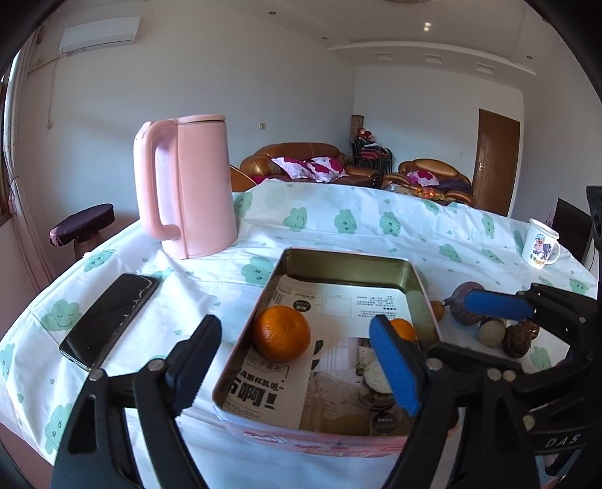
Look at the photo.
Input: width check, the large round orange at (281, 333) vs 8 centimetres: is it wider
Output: no
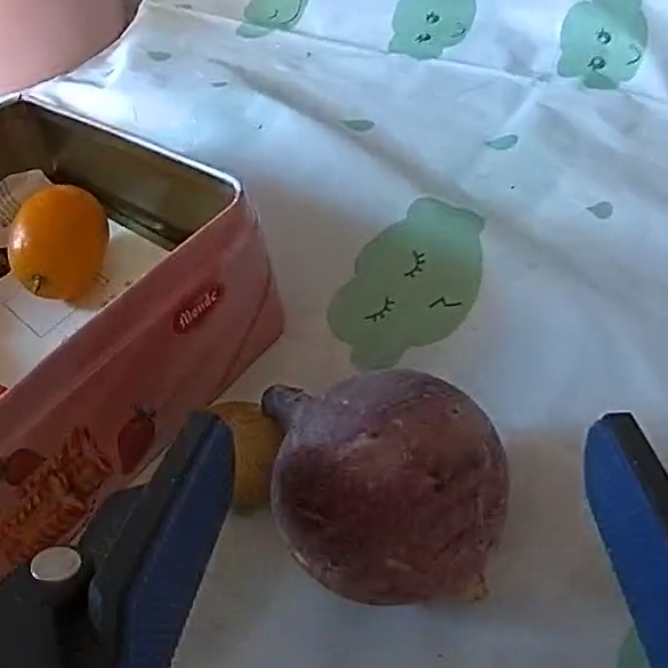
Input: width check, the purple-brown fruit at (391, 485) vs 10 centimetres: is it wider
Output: no
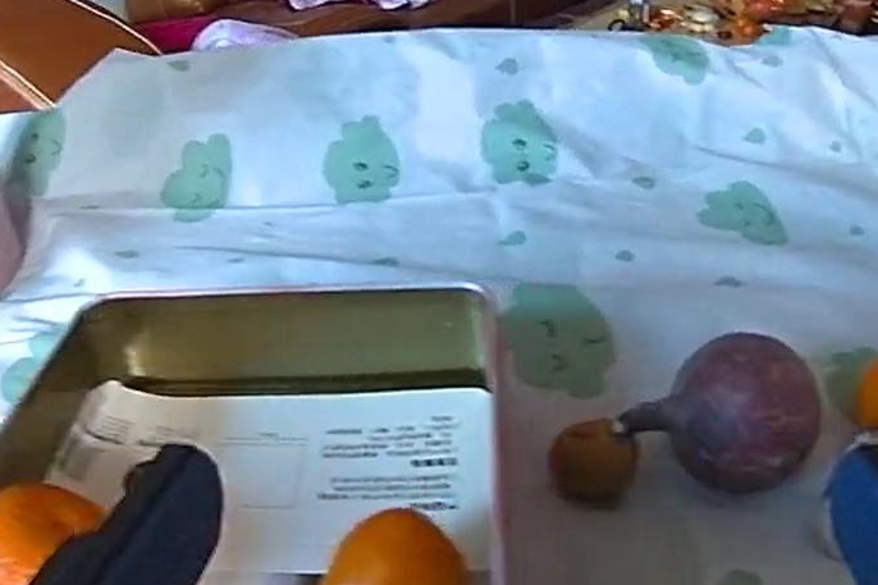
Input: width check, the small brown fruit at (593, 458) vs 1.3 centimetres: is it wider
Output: yes
